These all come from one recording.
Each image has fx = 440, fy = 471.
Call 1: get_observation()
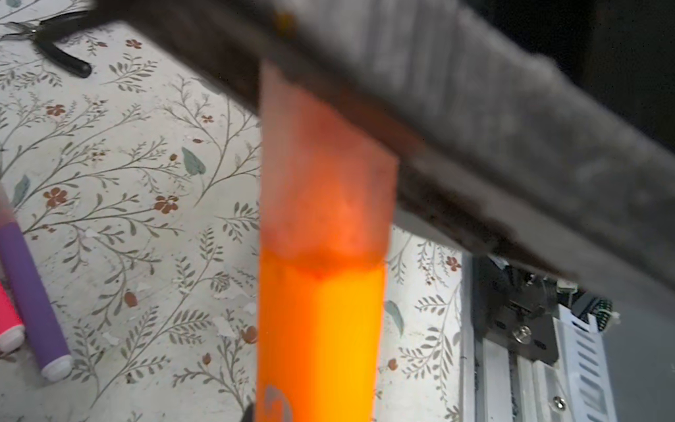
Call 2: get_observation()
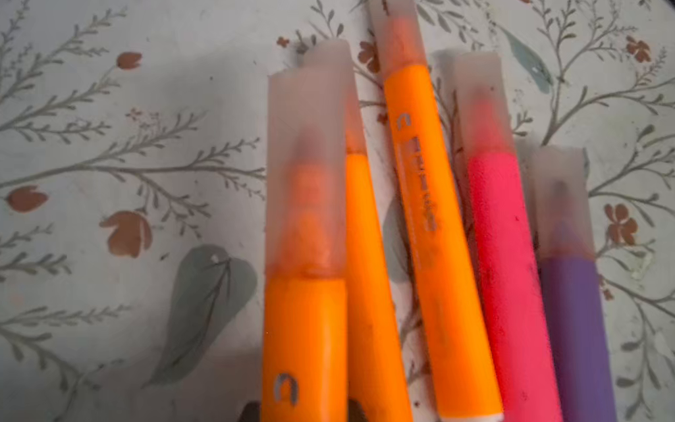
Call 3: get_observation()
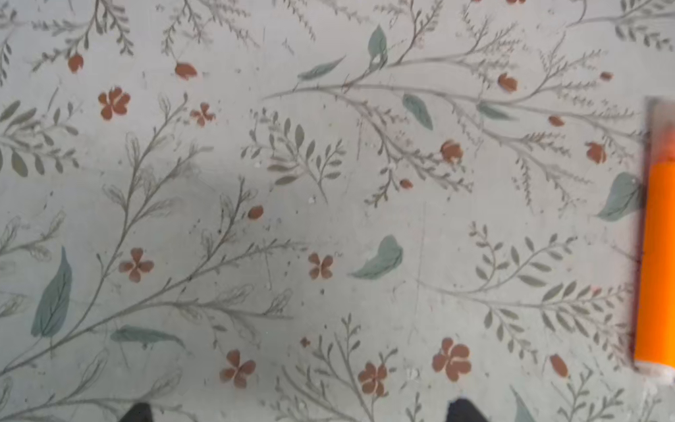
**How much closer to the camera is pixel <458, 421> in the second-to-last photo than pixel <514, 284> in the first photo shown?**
292 mm

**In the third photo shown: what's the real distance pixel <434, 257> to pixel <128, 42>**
189 mm

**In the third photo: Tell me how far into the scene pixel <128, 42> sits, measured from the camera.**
223 mm

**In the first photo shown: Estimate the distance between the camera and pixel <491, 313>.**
382 mm

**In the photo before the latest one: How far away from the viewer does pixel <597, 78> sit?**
193 mm

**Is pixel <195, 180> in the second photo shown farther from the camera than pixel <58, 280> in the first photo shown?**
No

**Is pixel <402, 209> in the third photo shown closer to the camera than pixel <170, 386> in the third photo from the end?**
Yes

